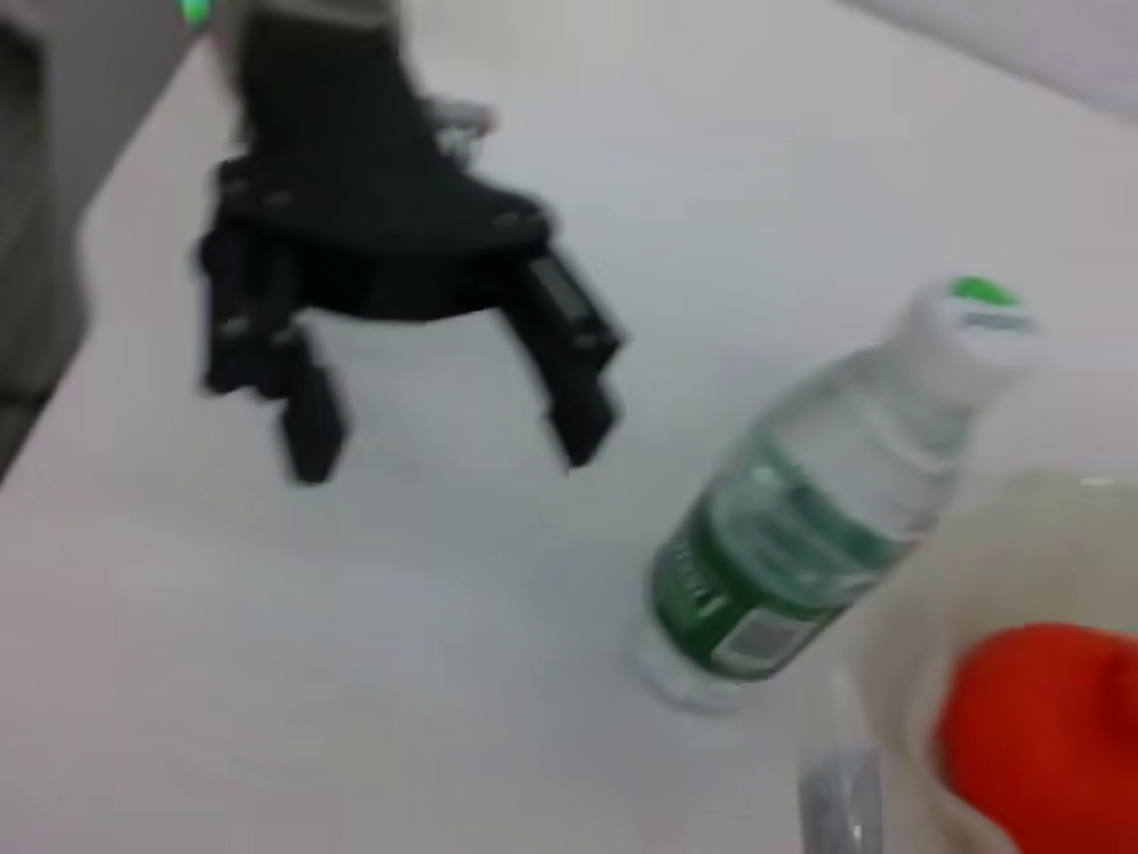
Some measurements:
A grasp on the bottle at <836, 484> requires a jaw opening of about 5.5 centimetres.
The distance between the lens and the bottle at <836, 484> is 29.1 centimetres.
